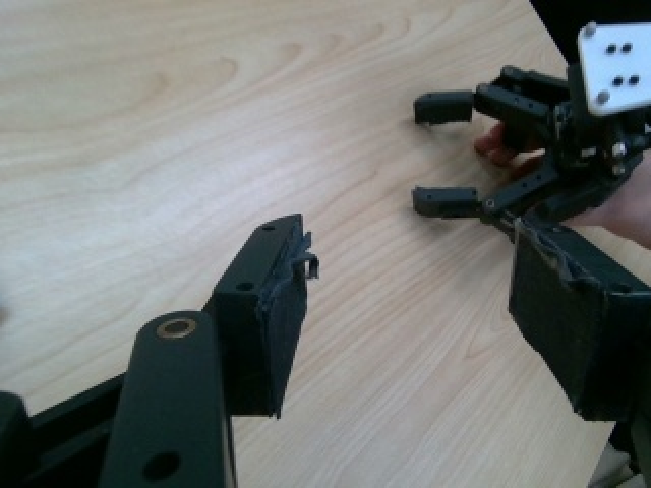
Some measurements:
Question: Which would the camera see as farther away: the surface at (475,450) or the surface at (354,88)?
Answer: The surface at (354,88)

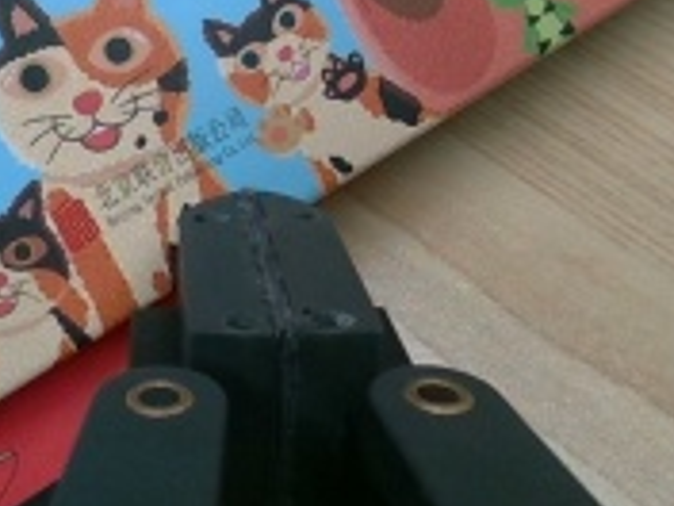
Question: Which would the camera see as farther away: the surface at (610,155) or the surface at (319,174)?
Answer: The surface at (610,155)

